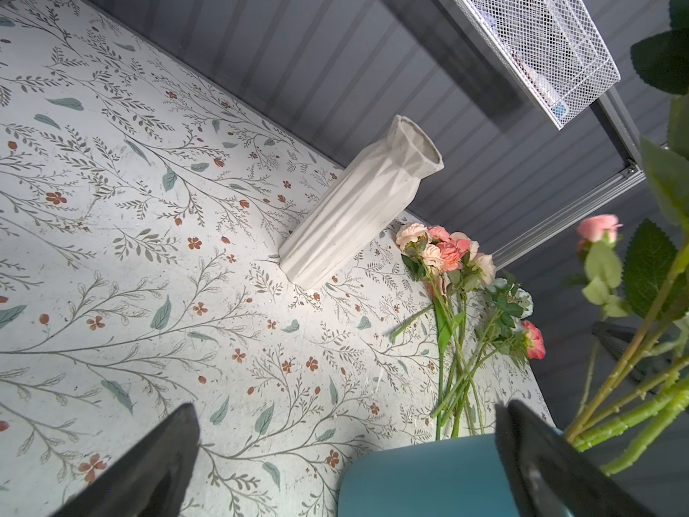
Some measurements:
The horizontal and vertical correction to target the blue vase at 445,477 is 7.6 centimetres right and 17.1 centimetres down.
For the fingertips to be even with the white vase at 374,189, the arm must advance 25.4 centimetres.
The approach-axis offset between the TCP and the blue vase at 445,477 is 7.5 centimetres.
